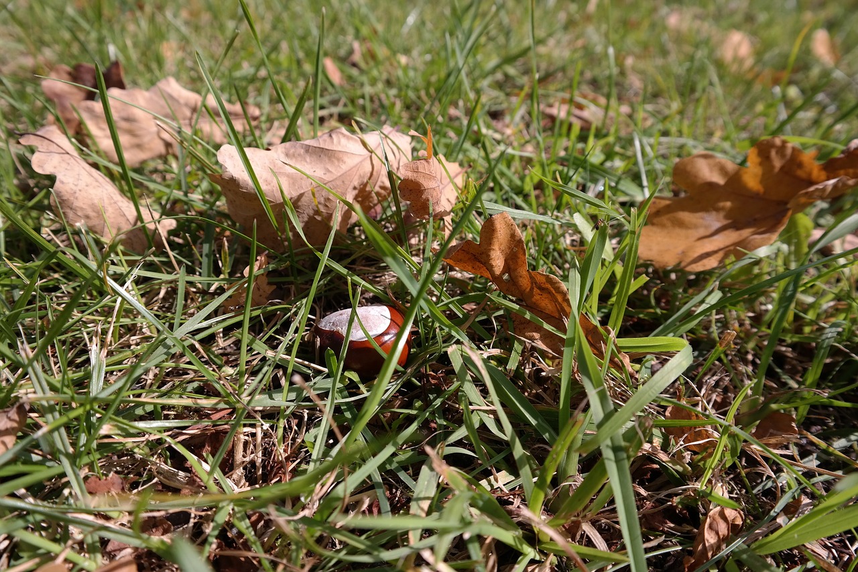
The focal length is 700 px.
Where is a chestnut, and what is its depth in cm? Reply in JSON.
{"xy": [358, 340], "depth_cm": 23.0}
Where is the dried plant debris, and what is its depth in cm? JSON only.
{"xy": [311, 184], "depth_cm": 25.3}
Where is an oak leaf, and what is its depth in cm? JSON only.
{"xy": [138, 113], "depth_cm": 30.9}
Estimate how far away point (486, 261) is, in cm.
23.5
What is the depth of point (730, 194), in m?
0.29
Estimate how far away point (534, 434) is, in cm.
22.9
